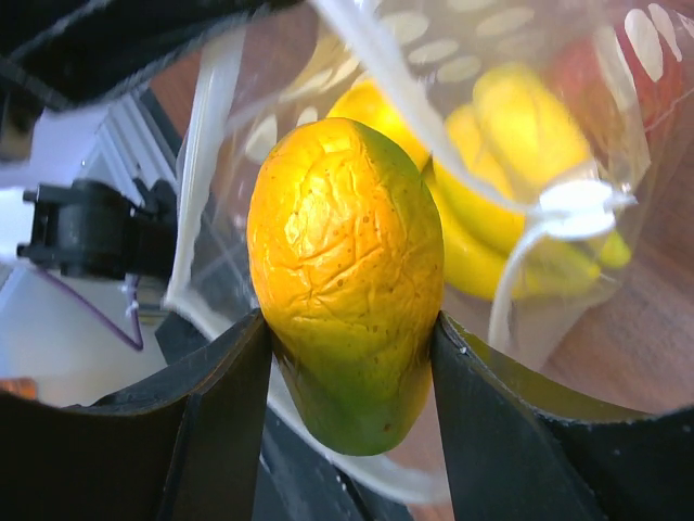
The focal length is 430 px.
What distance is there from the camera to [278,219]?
11.4 centimetres

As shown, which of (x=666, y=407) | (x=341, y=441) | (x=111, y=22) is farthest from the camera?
(x=666, y=407)

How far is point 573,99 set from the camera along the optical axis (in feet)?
0.94

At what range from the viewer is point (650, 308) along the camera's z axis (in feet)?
0.83

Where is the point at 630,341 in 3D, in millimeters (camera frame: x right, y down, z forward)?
(166, 45, 255)

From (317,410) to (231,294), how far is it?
1.047 ft

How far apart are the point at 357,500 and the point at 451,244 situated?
23.4 cm

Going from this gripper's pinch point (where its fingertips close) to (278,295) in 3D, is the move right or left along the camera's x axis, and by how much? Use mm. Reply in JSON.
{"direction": "left", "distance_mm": 20}

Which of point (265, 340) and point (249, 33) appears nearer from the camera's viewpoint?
point (265, 340)

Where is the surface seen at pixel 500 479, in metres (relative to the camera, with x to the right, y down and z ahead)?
(0.026, 0.038, 0.075)

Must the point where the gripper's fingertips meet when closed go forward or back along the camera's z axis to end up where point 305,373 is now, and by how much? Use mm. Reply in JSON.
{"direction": "back", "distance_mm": 22}

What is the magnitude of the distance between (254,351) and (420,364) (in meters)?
0.05

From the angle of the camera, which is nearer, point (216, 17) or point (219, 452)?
point (219, 452)

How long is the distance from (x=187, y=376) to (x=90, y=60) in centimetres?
10.1

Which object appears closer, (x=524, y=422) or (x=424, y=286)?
(x=524, y=422)

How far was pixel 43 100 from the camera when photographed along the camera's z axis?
0.406 feet

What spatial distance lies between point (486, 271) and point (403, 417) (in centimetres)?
11.4

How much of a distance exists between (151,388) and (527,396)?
0.07 meters

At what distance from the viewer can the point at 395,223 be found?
0.370ft

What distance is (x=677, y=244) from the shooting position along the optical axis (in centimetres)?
24.9

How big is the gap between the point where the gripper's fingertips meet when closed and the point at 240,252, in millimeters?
309

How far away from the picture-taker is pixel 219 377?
0.286 feet

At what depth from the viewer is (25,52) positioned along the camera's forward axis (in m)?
0.11

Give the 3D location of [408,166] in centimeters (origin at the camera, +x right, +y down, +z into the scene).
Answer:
(1.5, -2.9, 12.2)

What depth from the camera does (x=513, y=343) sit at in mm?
290

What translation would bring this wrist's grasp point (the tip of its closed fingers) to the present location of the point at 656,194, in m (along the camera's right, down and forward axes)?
(0.185, -0.062, 0.108)

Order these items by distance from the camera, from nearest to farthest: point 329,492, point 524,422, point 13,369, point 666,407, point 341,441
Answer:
point 524,422, point 341,441, point 666,407, point 329,492, point 13,369
